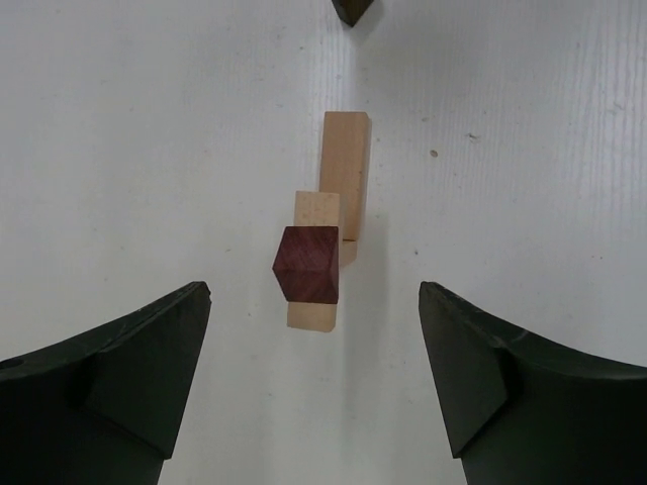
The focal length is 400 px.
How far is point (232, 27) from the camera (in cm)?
30.5
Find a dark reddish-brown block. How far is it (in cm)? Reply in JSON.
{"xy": [306, 263], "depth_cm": 19.5}
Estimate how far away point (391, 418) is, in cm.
29.6
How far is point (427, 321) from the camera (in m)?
0.140
